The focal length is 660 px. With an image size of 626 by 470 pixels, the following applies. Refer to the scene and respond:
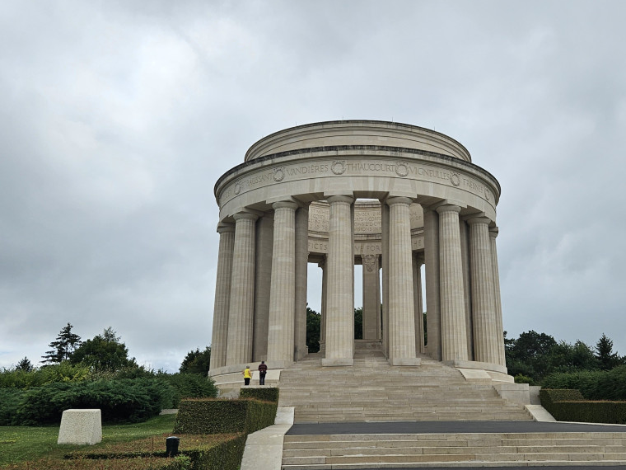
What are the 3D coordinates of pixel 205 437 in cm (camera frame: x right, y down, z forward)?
(-221, 421, 1410)

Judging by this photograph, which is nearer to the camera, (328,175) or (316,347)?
(328,175)

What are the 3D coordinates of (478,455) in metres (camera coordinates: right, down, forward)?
(3.97, 5.30, 15.63)

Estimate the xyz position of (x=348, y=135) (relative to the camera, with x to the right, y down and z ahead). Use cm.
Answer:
(225, -628, 4175)

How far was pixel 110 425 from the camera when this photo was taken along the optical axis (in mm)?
23096

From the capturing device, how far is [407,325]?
122 feet

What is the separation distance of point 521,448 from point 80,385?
1514cm

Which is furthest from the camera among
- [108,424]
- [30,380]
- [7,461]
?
[30,380]

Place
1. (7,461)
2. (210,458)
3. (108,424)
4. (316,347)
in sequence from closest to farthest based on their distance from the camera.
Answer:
(210,458) → (7,461) → (108,424) → (316,347)

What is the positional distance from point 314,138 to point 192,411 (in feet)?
90.6

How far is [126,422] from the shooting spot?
23916 mm

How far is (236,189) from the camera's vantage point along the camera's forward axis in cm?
4293

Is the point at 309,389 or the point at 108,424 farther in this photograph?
the point at 309,389

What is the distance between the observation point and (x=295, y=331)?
41.3 metres

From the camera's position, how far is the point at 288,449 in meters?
16.5

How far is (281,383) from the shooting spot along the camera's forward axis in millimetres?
32195

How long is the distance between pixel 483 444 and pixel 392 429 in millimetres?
3265

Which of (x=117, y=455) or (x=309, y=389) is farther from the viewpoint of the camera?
(x=309, y=389)

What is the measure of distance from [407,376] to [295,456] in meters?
18.4

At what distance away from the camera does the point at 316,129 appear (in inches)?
1667

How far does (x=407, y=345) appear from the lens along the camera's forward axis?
36.8 metres

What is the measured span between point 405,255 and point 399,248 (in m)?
0.55

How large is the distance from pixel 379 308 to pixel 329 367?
1739cm
